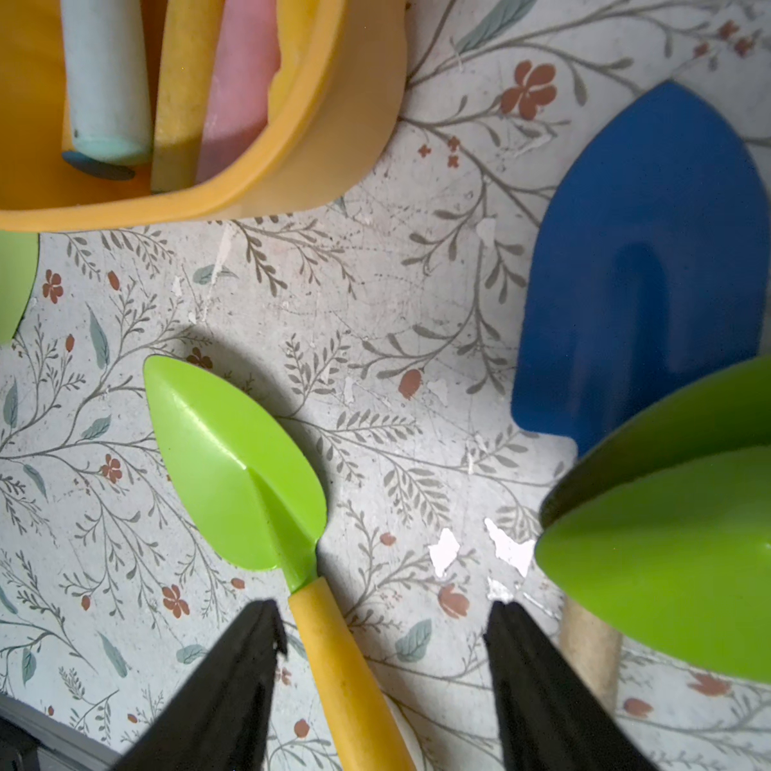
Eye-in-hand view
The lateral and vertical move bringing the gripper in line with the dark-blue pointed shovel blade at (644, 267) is 7 cm to the right and 6 cm up.
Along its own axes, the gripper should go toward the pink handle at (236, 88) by 5 cm to the left and 10 cm up.
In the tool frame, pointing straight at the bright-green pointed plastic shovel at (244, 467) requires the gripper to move down.
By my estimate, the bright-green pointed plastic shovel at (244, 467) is 19 cm from the camera.
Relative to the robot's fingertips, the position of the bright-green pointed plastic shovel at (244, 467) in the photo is higher.
